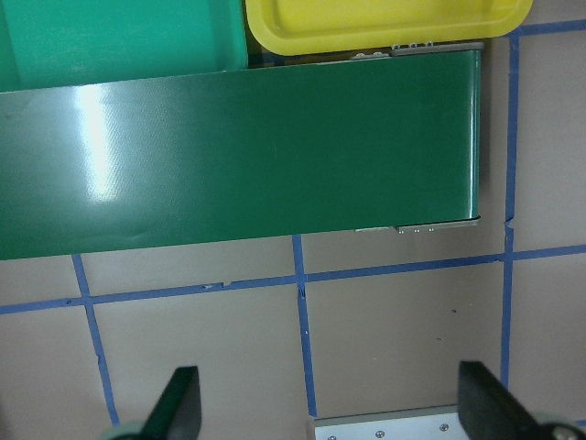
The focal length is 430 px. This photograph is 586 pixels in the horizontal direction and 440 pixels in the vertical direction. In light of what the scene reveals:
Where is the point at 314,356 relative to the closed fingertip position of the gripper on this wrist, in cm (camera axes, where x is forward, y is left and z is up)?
(35.2, -1.2, -10.6)

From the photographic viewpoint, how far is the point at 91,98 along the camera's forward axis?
364 millimetres

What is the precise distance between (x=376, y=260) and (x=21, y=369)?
0.44 m

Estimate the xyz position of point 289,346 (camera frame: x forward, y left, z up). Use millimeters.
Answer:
(508, 6, -150)

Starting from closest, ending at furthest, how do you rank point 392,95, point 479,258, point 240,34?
point 392,95, point 240,34, point 479,258

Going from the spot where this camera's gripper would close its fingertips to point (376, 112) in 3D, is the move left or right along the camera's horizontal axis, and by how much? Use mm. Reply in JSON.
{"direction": "right", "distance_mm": 60}

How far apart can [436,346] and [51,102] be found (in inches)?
18.86

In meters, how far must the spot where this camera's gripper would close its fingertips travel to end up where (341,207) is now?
0.24

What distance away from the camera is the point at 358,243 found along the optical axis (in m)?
0.48

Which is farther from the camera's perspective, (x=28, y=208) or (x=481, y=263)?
(x=481, y=263)

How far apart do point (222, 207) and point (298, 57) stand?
0.17 meters

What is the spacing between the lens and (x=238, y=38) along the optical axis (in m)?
0.40

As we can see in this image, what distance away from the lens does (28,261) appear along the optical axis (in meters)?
0.47

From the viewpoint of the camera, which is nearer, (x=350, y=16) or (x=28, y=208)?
(x=28, y=208)

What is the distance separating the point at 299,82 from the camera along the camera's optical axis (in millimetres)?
364

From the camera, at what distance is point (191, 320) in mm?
497

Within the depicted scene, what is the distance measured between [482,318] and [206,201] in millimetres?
352

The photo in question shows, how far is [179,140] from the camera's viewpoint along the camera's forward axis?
14.76 inches

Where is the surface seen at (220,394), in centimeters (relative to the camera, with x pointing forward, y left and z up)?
(52.3, 9.2, -21.4)

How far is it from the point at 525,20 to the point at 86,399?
0.65m

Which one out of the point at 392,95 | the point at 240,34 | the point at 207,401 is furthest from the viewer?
the point at 207,401

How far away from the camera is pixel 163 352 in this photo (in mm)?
507

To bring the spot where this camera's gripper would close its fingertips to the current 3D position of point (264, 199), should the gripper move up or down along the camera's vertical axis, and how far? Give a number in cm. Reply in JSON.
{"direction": "up", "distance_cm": 7.6}

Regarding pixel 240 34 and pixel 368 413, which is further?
pixel 368 413

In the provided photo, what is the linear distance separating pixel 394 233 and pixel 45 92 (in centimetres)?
36.5

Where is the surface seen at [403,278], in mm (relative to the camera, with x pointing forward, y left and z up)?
(489, -125, -67)

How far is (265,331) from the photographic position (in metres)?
0.50
